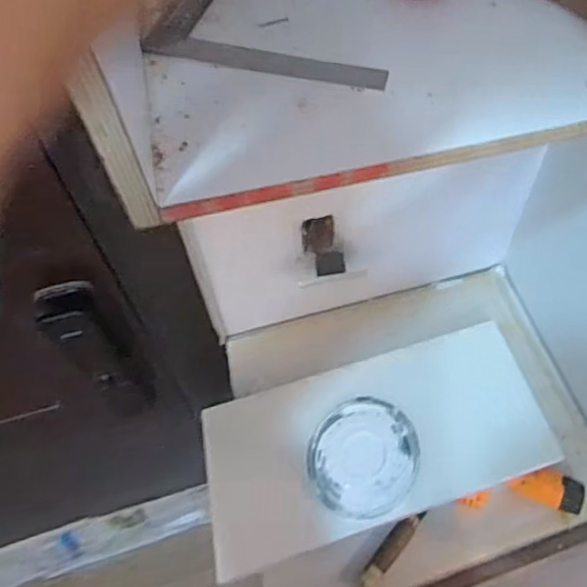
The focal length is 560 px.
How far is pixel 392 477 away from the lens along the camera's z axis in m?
0.922

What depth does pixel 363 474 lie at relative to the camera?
3.038 feet

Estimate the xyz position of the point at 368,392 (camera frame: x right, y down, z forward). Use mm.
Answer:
(131, 164, 986)

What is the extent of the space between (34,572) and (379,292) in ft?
4.513

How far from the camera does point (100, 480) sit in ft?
5.401

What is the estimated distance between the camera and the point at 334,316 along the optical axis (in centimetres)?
112.5

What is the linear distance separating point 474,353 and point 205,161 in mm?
700

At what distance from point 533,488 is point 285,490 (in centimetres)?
38.9

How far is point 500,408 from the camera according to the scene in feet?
3.063

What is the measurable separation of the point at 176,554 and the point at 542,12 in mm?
1835

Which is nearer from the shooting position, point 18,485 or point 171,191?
point 171,191

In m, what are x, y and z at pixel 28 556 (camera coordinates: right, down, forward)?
(-0.714, 0.705, 1.859)

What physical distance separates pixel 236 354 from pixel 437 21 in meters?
0.781

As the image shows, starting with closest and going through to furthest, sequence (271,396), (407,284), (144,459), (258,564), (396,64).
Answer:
(396,64), (258,564), (271,396), (407,284), (144,459)

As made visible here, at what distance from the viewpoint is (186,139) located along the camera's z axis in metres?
0.404

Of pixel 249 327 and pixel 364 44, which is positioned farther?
pixel 249 327

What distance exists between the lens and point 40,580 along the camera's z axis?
1.887 meters

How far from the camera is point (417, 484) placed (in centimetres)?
92.5

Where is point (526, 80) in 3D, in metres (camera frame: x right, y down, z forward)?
(0.192, -0.174, 0.420)

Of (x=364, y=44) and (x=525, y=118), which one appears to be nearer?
(x=525, y=118)

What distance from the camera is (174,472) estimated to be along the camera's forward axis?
1734 millimetres

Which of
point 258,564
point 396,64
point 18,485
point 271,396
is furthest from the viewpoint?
point 18,485

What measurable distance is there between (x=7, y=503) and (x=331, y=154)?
1.427 m
